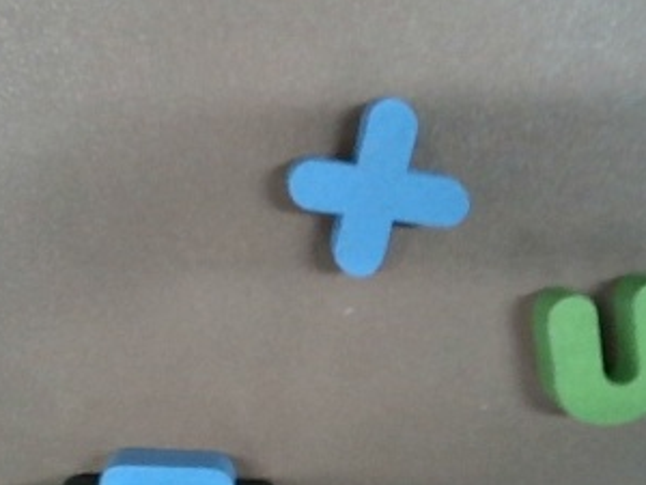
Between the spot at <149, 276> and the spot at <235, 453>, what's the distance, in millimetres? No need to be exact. About 37mm, straight-line.
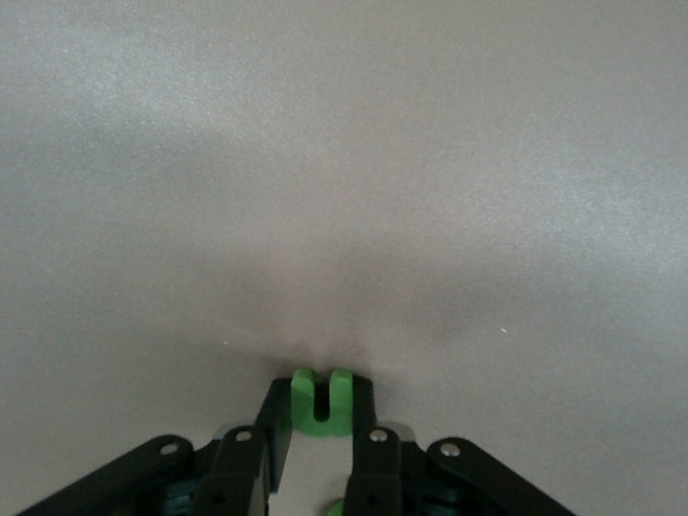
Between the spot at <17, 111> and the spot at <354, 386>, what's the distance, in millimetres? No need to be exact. About 152mm, straight-line.
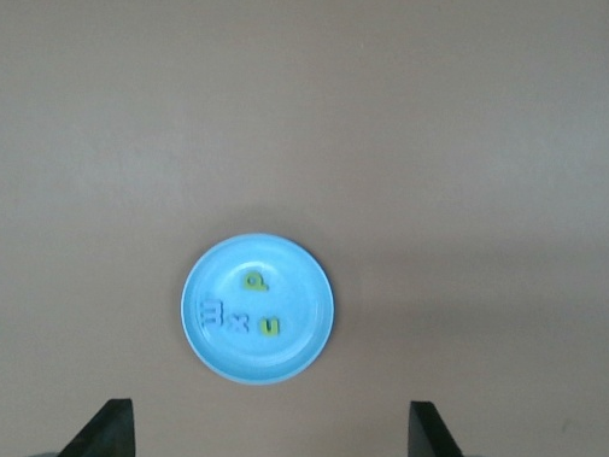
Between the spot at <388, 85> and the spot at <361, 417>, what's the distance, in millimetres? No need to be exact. About 456mm, straight-line.
